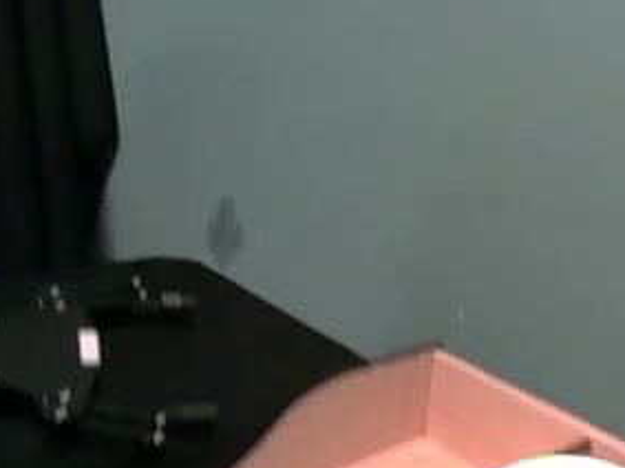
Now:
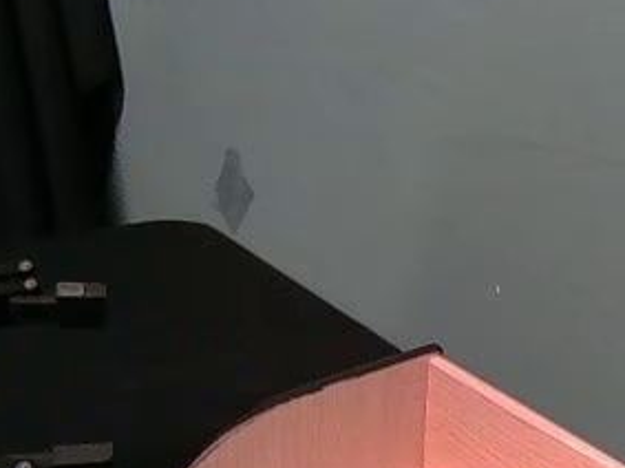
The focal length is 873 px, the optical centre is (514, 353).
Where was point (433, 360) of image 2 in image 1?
[437, 354]
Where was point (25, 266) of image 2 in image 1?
[136, 281]
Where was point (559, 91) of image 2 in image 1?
[517, 164]
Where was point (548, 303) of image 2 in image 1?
[505, 324]
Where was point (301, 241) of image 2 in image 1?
[290, 275]
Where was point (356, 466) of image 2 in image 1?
[384, 427]
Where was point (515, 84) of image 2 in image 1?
[483, 157]
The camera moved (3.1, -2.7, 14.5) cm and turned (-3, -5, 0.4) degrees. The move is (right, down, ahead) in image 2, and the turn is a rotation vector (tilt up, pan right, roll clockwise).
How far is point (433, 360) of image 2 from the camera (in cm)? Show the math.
In image 1: (437, 354)
Lens distortion: small
Without the rotation = (437, 354) rotated by (3, 5, -0.4) degrees = (513, 309)
Parallax in x = 513 - 433 = 80 px
Pixels from centre = 513 - 514 = -1 px
Depth = (focal length × move right - pixels from centre × move ahead) / parallax = (873 × 3.1 - (-1) × 14.5) / 80 = (2706.3 - (-14.5)) / 80 = 2720.8 / 80 = 34.0 cm
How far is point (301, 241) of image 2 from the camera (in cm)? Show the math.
In image 1: (290, 275)
Lens distortion: small
Without the rotation = (290, 275) rotated by (3, 5, -0.4) degrees = (368, 232)
Parallax in x = 368 - 301 = 67 px
Pixels from centre = 368 - 514 = -146 px
Depth = (focal length × move right - pixels from centre × move ahead) / parallax = (873 × 3.1 - (-146) × 14.5) / 67 = (2706.3 - (-2117)) / 67 = 4823.3 / 67 = 72.0 cm
